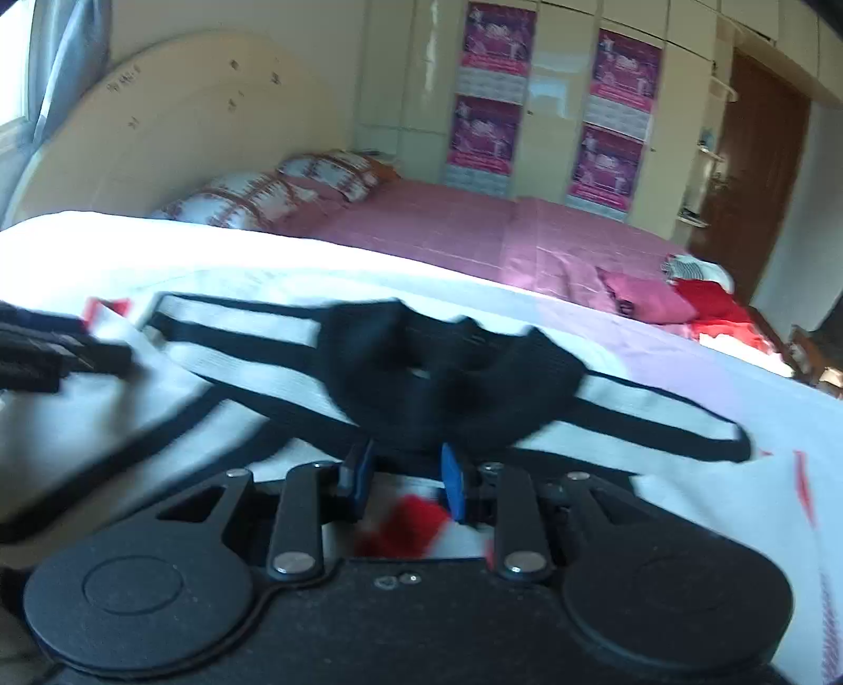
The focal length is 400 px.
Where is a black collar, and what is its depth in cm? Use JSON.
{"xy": [420, 381], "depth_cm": 20.1}
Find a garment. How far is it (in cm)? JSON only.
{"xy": [238, 383], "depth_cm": 18.6}
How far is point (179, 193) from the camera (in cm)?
101.2
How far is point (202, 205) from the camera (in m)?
0.88
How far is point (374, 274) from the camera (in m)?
0.31
